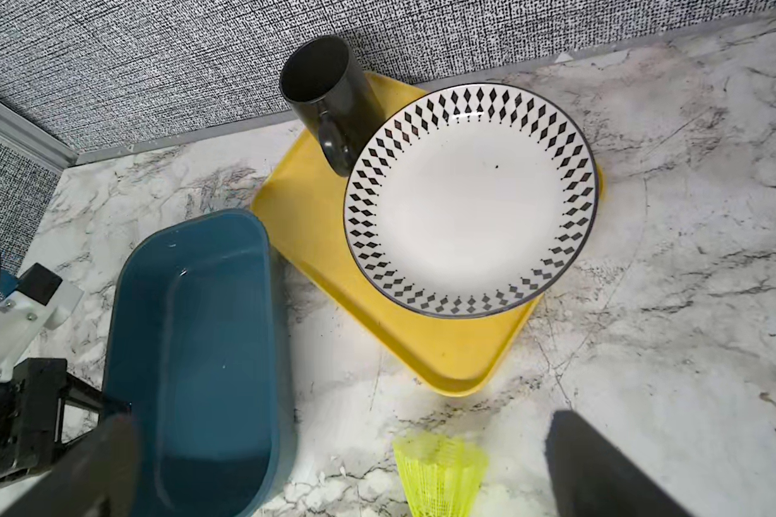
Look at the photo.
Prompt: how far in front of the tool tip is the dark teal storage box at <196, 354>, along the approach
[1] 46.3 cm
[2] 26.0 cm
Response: 2

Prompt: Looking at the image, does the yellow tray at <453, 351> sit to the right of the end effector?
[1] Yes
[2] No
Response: 1

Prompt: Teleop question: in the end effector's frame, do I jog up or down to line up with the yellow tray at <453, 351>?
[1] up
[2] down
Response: 2

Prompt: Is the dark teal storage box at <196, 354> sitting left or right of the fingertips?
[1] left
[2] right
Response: 1

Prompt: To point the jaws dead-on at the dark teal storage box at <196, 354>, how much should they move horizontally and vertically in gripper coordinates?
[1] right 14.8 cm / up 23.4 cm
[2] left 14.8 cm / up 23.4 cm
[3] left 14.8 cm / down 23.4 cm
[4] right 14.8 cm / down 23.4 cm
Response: 3

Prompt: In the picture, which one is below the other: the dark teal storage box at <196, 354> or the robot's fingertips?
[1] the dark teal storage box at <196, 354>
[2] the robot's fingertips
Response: 2

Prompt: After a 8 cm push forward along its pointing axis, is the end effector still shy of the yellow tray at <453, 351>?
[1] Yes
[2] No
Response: 1

